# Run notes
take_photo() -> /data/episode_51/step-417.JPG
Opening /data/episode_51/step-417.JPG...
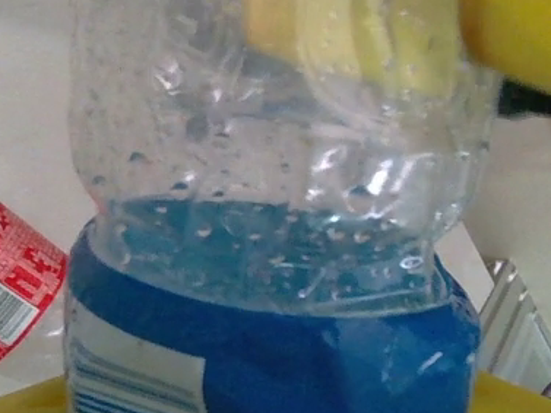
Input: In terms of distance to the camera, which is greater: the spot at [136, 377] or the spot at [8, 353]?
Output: the spot at [8, 353]
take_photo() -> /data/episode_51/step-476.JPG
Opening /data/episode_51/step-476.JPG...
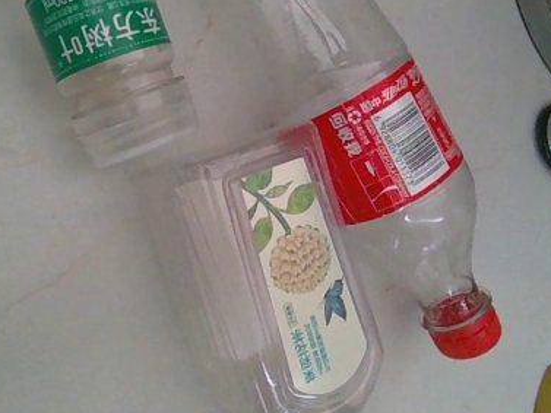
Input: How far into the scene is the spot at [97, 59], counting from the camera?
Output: 16.9cm
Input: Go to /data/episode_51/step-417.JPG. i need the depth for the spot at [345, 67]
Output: 6.3cm
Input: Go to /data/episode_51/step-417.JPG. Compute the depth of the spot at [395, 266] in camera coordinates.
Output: 6.5cm
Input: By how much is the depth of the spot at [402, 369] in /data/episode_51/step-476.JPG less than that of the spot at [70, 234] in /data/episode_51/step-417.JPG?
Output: 4.8cm
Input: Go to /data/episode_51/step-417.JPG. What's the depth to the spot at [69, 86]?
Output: 36.2cm
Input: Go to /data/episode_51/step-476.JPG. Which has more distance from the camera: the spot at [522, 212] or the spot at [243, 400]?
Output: the spot at [522, 212]
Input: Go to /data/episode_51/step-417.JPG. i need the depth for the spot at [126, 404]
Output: 6.3cm
